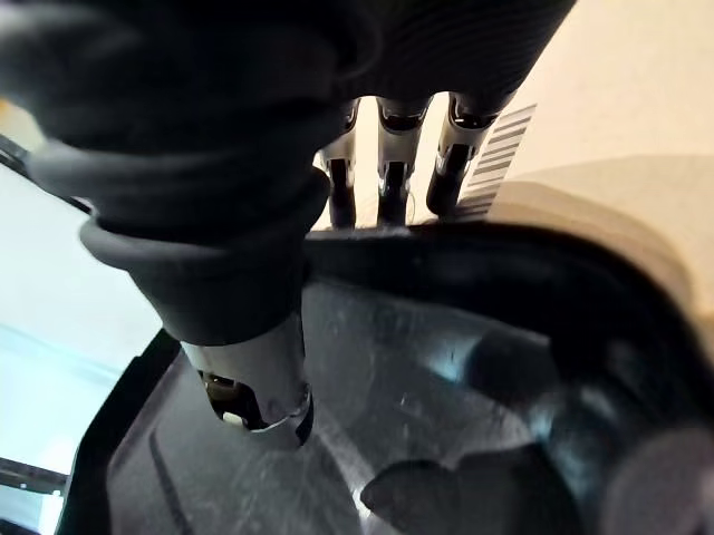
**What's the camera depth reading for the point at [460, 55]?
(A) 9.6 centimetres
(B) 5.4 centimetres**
(B) 5.4 centimetres

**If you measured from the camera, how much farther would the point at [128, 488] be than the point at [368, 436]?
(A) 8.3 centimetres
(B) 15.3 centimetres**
(A) 8.3 centimetres

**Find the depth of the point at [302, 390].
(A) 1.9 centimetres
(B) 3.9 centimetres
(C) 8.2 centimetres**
(C) 8.2 centimetres

